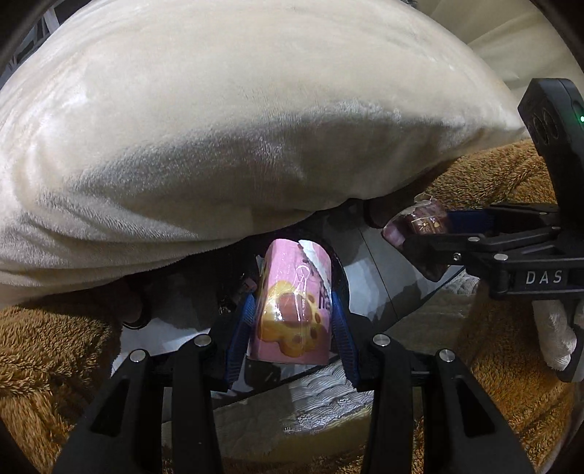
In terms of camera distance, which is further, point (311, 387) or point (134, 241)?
point (311, 387)

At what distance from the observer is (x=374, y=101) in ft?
0.412

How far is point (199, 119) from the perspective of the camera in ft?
0.291

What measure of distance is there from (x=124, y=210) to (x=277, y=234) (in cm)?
36.0

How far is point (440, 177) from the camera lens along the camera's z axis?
313 mm

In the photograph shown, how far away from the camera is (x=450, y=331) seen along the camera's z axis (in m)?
0.301

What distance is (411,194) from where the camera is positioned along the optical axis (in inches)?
14.18

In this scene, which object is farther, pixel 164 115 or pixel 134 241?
pixel 134 241

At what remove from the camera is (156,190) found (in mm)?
102

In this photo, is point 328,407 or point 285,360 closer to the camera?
point 285,360

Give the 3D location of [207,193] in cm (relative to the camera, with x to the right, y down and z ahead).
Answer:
(-5.2, -3.1, 12.7)

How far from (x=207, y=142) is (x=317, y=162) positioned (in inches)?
3.26

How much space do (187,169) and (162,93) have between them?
0.044 m

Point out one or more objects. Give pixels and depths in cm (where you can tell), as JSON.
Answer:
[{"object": "cream plush blanket", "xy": [218, 127], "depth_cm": 9.5}, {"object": "pink snack packet", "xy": [292, 313], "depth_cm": 9.7}, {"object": "black trash bin", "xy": [341, 263]}, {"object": "maroon packet", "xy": [423, 222], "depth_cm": 12.5}]

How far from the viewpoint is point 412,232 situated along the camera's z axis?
12.8cm

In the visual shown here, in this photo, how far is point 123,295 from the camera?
0.303m

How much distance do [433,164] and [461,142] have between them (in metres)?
0.058

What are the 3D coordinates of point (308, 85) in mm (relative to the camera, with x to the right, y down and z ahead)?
(8, -91, 106)
